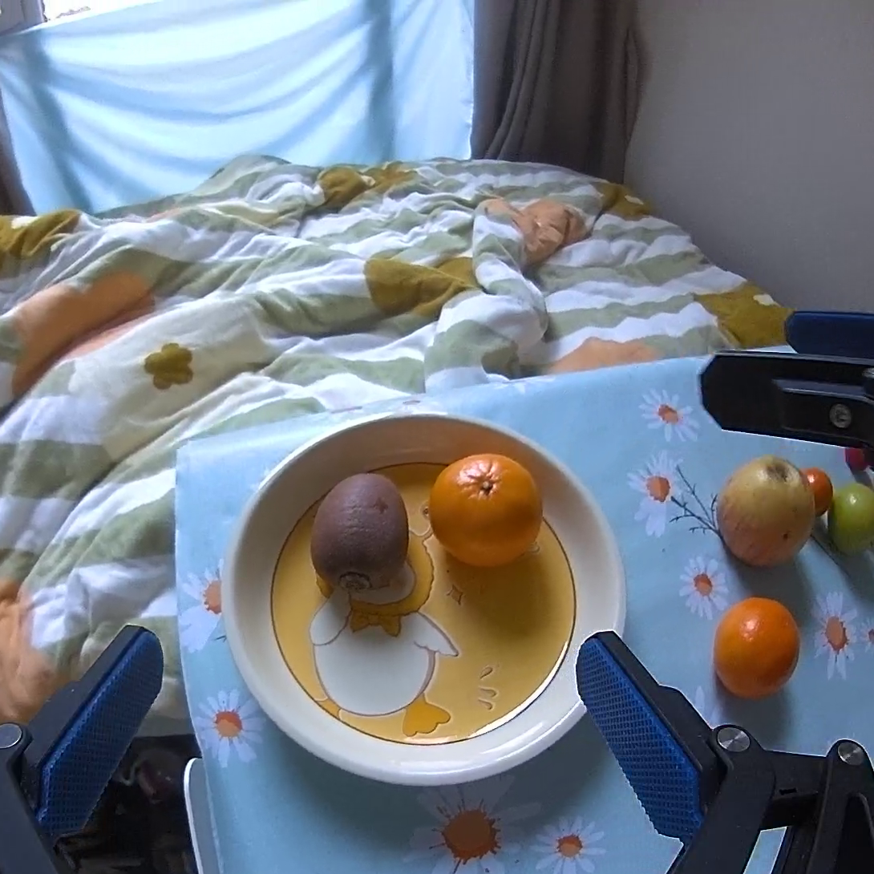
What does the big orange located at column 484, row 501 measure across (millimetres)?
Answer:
About 57 millimetres
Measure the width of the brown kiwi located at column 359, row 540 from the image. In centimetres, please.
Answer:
About 4.7 centimetres
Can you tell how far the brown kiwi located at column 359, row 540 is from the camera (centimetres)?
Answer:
About 23.5 centimetres
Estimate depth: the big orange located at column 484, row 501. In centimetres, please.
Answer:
About 22.9 centimetres
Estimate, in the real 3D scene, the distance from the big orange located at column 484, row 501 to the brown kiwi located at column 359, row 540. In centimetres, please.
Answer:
About 6.2 centimetres
